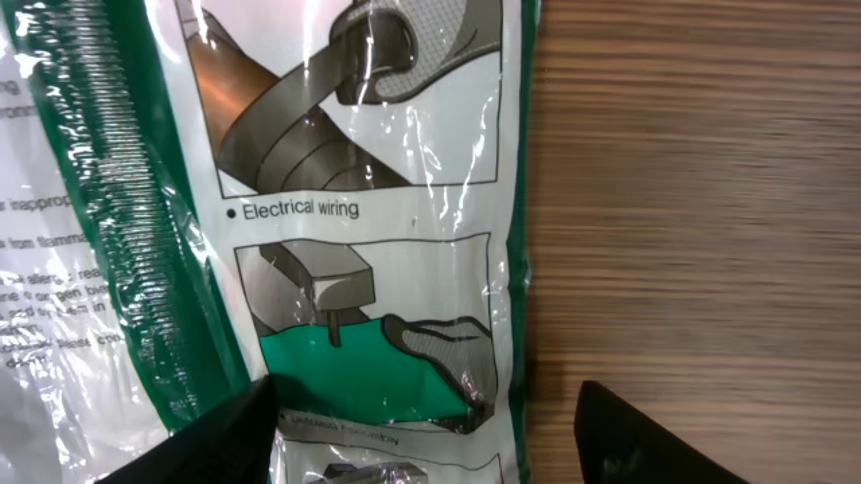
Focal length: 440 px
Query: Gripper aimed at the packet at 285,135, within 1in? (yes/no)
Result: No
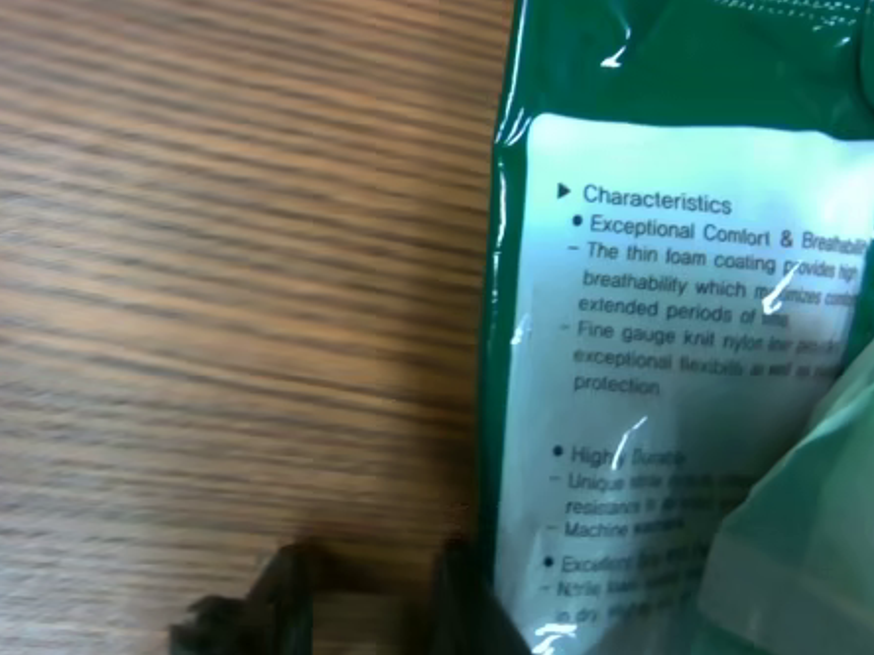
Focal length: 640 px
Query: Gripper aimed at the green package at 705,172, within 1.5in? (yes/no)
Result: No
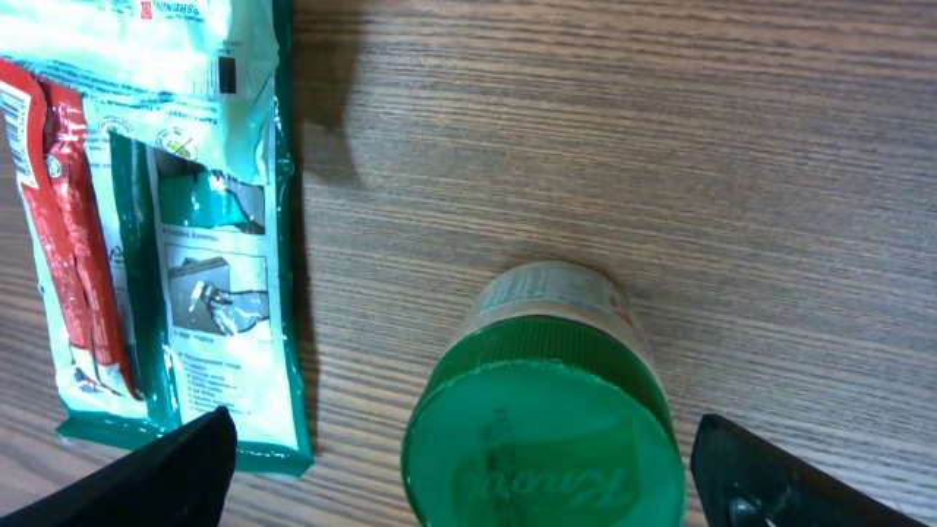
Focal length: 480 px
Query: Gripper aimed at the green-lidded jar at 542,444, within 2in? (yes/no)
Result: Yes
